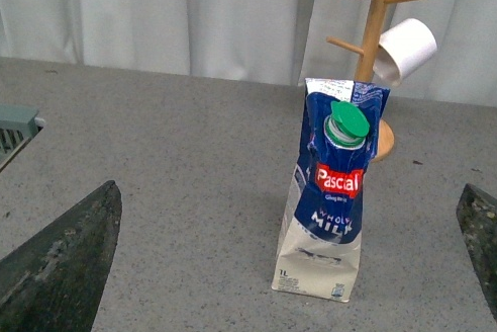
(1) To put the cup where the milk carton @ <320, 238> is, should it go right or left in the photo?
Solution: left
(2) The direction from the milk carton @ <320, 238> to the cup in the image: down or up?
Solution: up
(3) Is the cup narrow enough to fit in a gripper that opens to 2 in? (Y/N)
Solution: N
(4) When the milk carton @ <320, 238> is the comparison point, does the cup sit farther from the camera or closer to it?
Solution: farther
